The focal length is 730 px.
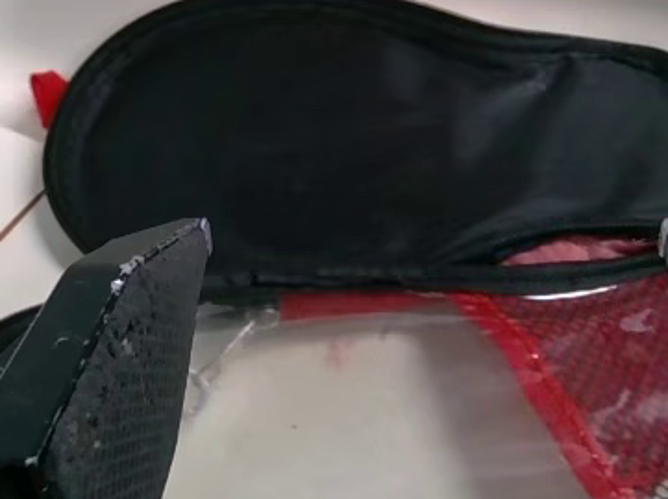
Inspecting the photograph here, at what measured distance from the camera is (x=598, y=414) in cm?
20.6

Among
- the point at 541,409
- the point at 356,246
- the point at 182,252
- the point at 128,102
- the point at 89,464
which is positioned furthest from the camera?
the point at 128,102

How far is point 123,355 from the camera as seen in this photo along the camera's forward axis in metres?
0.07

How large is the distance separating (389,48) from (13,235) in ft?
0.55

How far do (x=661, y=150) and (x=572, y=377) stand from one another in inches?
4.34

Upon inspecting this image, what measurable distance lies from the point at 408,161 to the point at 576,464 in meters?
0.12

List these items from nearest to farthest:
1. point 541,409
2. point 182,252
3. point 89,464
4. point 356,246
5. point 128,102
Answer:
point 89,464 → point 182,252 → point 541,409 → point 356,246 → point 128,102

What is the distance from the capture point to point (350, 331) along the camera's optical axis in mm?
238

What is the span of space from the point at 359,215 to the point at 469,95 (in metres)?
0.08

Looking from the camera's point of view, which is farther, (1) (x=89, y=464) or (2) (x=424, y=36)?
(2) (x=424, y=36)

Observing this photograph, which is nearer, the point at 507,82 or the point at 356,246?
the point at 356,246

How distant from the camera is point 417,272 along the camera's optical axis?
23.9 cm

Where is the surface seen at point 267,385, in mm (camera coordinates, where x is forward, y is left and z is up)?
(228, 20, -41)

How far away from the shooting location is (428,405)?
0.732 feet

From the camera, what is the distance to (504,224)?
25.2 cm

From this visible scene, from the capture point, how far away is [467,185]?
264mm

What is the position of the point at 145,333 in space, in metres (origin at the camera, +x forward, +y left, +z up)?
(0.078, 0.020, -0.009)

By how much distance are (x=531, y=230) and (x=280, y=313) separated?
90 mm

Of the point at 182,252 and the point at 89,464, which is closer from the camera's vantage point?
the point at 89,464

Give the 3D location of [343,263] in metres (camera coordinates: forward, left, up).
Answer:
(0.243, -0.003, -0.004)

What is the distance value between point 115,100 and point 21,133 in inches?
1.52

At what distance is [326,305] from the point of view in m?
0.24

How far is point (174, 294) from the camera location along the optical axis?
8.9cm
